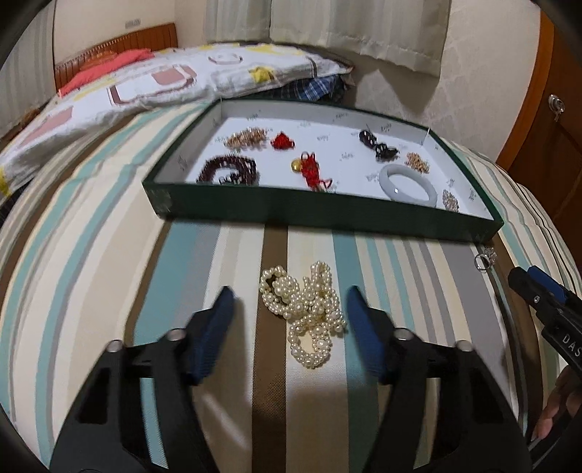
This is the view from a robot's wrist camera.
### depth from camera for pixel (190, 308)
(A) 11.9 centimeters
(B) 119.4 centimeters
(C) 25.7 centimeters
(D) 55.4 centimeters
A

### depth from camera for pixel (282, 355)
(A) 20.4 centimeters
(B) 10.9 centimeters
B

### depth from camera for pixel (182, 282)
(A) 13.0 centimeters
(B) 19.0 centimeters
A

### depth from camera for pixel (218, 74)
(A) 52.1 centimeters
(B) 14.7 centimeters
(C) 7.8 centimeters
(D) 27.7 centimeters
A

### depth from camera for pixel (354, 217)
(A) 8.7 centimeters
(B) 15.6 centimeters
(C) 27.9 centimeters
B

